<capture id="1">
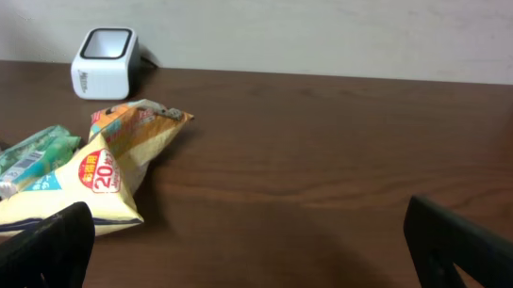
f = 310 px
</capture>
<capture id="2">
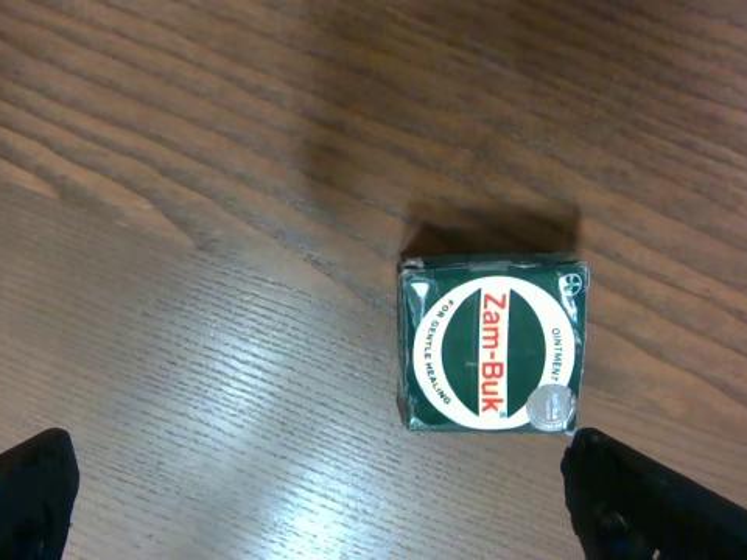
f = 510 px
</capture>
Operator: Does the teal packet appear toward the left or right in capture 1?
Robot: Left
